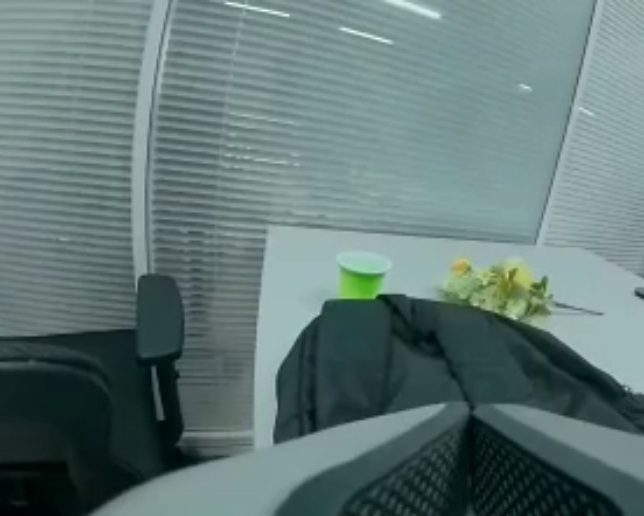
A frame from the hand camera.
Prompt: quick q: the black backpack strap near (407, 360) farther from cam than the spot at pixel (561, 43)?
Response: No.

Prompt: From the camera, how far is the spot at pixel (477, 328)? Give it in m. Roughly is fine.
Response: 0.37

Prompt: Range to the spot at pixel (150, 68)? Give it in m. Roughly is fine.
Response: 0.70

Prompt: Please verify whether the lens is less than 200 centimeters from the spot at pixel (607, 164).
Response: Yes.

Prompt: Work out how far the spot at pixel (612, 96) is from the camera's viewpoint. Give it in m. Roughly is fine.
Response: 0.78

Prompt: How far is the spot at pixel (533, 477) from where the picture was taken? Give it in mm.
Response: 68

